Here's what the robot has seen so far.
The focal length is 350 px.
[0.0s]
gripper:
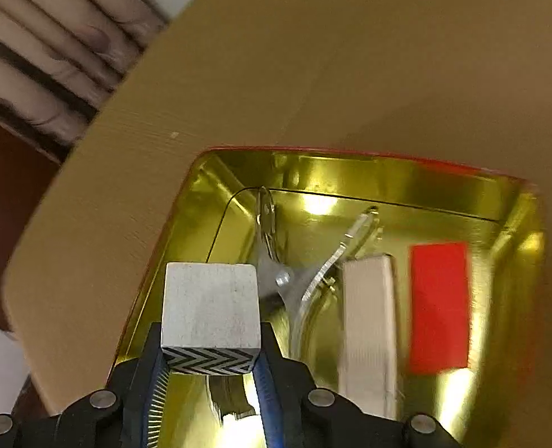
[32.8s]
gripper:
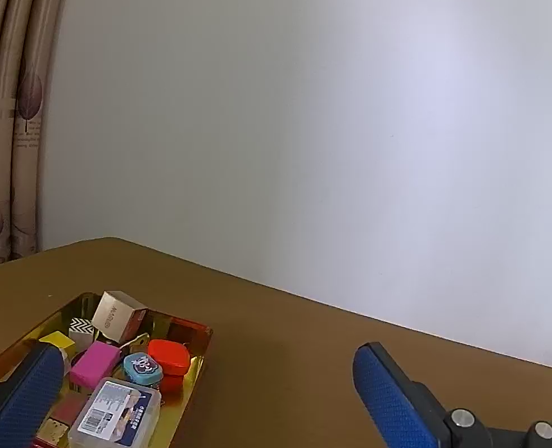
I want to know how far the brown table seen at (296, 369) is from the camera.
About 44.5 centimetres.

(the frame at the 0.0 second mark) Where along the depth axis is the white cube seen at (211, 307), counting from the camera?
About 9.9 centimetres.

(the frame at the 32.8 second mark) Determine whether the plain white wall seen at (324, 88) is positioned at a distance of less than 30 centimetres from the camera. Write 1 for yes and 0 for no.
0

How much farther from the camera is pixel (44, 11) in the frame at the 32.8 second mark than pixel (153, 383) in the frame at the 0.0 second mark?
61.0 centimetres.

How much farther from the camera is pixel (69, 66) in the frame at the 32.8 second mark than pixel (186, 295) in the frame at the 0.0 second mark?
65.7 centimetres.

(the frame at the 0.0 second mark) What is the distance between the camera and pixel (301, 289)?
About 16.4 centimetres.

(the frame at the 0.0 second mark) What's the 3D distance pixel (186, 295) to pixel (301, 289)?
About 7.5 centimetres.

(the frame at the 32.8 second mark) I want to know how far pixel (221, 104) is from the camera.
About 64.8 centimetres.

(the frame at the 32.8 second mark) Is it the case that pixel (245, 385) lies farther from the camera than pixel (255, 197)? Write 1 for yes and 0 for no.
0

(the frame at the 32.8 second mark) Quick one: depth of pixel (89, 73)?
About 73.6 centimetres.

